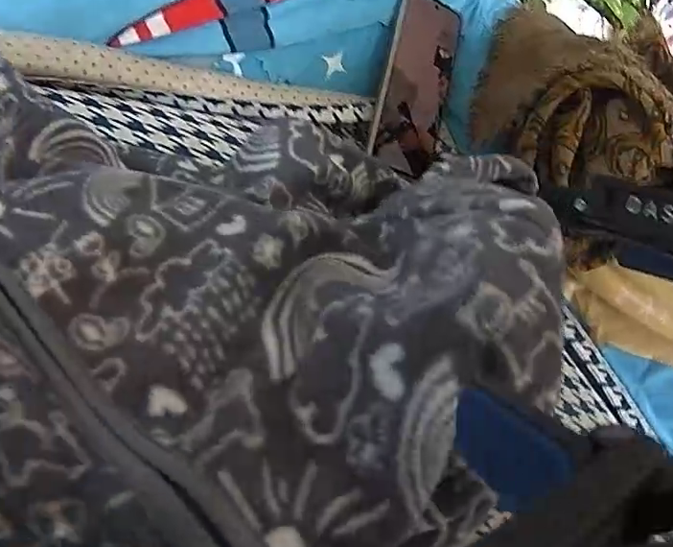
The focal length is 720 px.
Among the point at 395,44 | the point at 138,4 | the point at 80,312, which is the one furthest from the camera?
the point at 395,44

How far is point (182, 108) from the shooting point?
0.486 meters

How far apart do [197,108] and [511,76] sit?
0.261 metres

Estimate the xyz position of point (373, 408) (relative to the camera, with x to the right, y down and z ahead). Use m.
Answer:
(0.011, 0.037, 0.193)

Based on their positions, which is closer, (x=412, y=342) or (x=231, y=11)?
(x=412, y=342)

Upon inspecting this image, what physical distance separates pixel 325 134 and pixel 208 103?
0.473 feet

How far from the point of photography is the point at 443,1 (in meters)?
0.612

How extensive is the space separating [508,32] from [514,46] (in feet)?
0.061

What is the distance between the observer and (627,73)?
455 mm

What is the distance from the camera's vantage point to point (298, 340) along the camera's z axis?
0.736 feet

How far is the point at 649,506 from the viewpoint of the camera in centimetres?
8.3

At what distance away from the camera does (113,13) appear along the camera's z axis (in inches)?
17.35

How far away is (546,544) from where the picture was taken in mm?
71

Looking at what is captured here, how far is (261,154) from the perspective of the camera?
36.2 cm

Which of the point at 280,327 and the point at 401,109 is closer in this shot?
the point at 280,327

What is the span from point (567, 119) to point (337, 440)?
1.161 ft

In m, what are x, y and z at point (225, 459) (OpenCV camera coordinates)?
(-0.029, 0.050, 0.187)

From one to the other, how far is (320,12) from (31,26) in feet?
0.773

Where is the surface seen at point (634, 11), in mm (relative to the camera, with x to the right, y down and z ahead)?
(609, -499, 1269)

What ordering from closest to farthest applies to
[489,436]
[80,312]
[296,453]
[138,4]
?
[489,436] < [296,453] < [80,312] < [138,4]

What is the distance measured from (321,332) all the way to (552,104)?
0.325m

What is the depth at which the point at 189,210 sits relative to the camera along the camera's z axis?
269 millimetres
